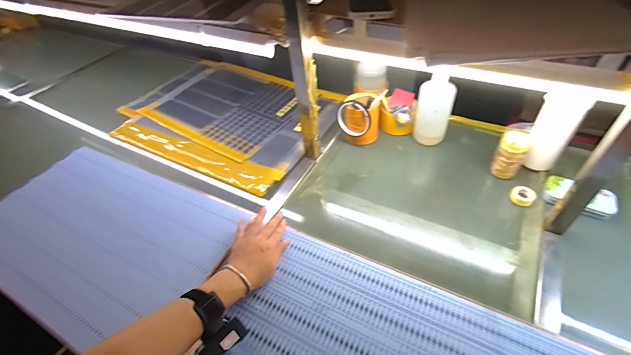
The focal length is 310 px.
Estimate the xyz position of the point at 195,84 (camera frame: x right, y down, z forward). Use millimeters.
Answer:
(-383, -296, 995)

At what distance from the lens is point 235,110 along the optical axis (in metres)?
0.89

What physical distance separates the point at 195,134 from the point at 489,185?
0.72 meters

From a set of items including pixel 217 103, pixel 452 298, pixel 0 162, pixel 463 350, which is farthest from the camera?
pixel 0 162

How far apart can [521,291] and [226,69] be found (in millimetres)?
994

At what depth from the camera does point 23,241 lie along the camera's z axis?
2.033 feet

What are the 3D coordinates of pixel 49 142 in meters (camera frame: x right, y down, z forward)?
(-0.940, -0.123, 1.103)

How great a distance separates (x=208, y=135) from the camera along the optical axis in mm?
814

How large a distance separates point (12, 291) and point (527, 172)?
105.9 cm

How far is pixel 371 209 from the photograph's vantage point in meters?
0.64

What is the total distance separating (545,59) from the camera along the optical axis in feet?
1.37

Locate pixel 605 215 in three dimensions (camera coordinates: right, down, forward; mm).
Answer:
(529, 69, 568)

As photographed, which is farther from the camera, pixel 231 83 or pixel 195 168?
pixel 231 83

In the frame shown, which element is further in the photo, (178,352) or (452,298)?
(452,298)

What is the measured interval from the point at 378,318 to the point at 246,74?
2.735ft

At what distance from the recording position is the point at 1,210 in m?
0.64

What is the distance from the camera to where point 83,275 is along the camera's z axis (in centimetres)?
62.9

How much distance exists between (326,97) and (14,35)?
1.22m

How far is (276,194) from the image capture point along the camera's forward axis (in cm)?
68.3

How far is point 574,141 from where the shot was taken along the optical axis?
2.384 feet

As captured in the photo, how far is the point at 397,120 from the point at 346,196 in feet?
0.75

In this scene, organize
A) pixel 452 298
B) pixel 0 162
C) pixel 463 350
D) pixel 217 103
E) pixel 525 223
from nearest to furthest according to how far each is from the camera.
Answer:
pixel 463 350, pixel 452 298, pixel 525 223, pixel 217 103, pixel 0 162

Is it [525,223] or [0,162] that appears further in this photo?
[0,162]
